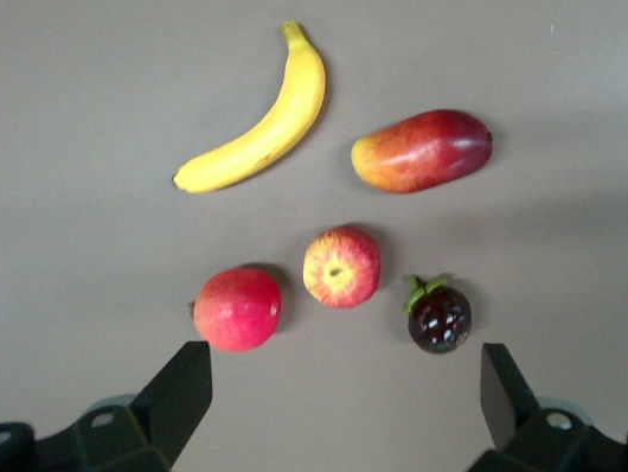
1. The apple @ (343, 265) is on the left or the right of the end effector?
That's left.
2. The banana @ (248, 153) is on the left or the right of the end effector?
That's left.
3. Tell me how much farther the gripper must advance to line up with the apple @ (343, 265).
About 0.228 metres along the axis.
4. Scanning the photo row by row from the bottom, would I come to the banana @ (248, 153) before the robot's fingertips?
No.
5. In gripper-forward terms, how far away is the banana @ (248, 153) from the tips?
That'd be 0.260 metres.
